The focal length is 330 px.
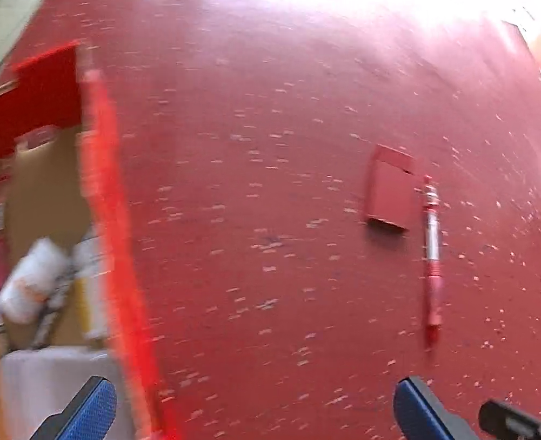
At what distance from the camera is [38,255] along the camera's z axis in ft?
0.60

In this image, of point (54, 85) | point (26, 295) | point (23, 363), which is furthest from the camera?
point (54, 85)

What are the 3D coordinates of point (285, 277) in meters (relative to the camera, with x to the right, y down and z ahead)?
(0.011, 0.040, 0.231)

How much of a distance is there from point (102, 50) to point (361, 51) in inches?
10.24

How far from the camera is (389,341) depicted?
0.743ft

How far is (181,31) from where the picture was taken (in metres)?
0.29

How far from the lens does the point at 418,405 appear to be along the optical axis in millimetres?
82

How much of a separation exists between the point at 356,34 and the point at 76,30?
0.30 meters

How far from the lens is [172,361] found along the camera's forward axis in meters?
0.20

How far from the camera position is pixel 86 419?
76 mm

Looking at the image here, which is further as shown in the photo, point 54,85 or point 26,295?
point 54,85

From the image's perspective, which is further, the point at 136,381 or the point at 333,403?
the point at 333,403

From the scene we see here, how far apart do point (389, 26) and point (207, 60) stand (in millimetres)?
220

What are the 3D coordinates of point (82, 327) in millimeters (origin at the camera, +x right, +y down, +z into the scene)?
(-133, 70, 199)

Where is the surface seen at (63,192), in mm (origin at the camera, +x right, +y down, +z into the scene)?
(-161, -29, 228)

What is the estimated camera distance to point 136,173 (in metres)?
0.24

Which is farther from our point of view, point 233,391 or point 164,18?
point 164,18

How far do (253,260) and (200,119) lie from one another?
0.403ft

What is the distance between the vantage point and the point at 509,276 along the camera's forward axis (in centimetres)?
25.9

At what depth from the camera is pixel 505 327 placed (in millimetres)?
243

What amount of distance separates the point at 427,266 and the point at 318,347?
0.11 meters

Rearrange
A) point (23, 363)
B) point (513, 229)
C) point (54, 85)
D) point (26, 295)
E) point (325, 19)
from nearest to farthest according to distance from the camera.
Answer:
point (23, 363) < point (26, 295) < point (54, 85) < point (513, 229) < point (325, 19)
